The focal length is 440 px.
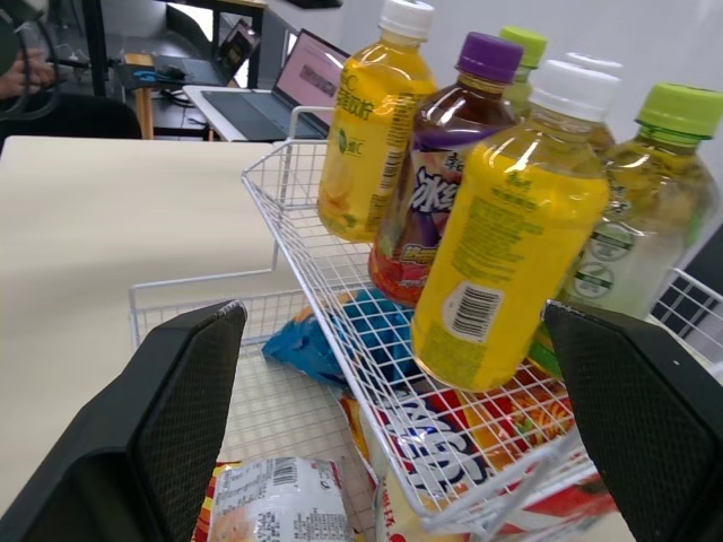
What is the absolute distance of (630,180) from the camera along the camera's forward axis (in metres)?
0.194

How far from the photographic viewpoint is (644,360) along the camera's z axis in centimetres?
7.0

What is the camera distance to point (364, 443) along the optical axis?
312 millimetres

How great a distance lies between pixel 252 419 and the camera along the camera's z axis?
34.2 centimetres

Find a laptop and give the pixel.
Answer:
(315, 79)

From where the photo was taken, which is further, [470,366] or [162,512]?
[470,366]

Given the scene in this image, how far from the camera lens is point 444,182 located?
0.220 meters

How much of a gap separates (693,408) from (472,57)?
18.5cm

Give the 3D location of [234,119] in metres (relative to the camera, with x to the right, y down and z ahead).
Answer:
(-0.339, -0.403, 1.151)

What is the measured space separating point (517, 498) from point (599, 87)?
146 mm

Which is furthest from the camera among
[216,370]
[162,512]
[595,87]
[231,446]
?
[231,446]

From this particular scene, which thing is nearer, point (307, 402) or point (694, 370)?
point (694, 370)

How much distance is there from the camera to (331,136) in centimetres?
28.6

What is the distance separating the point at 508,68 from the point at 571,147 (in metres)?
0.057

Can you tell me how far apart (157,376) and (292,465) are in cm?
23.9

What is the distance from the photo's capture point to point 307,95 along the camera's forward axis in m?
1.229

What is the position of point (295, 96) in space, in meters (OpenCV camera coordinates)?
(-0.196, -0.504, 1.258)

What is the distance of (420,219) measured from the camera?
234mm
